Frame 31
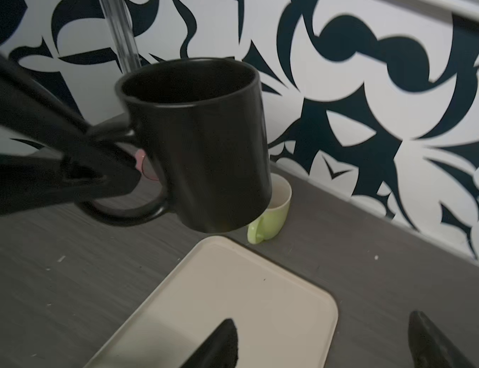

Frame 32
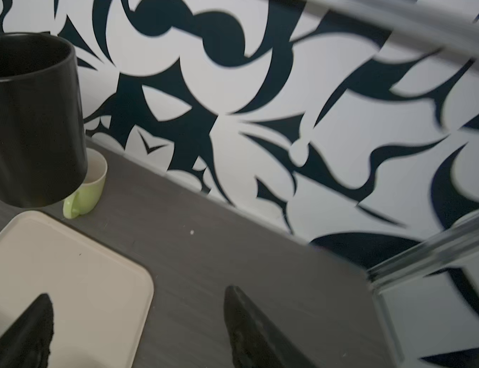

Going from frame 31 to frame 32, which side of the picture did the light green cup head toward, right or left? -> left
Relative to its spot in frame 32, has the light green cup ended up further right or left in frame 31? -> right
